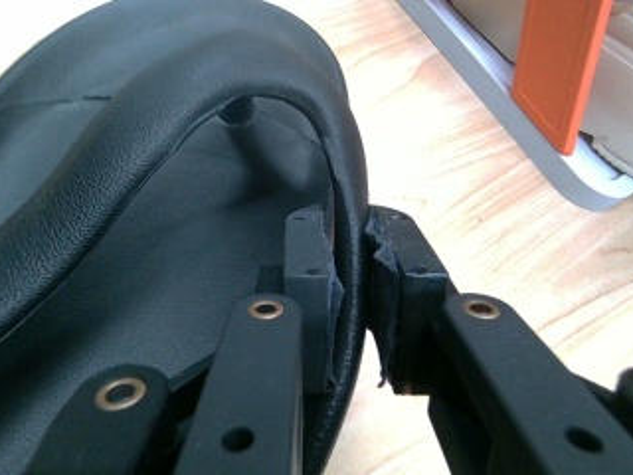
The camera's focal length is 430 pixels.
For this image, is point (380, 135) less than 50 centimetres away from the camera? True or false?
Answer:
True
Can you tell how far point (347, 422) is from the camera?
Answer:
13.0 centimetres
What's the distance to point (22, 101) from the camera position?
Answer:
13.3 centimetres
Distance of point (513, 119) from the lens?
Answer:
20.7 centimetres
Judging by depth only, is point (620, 349) nearer to the viewer than point (558, 189)? True or false?
Answer:
True
Is point (497, 34) more than 10 centimetres from where the picture was taken? True or false?
Answer:
True
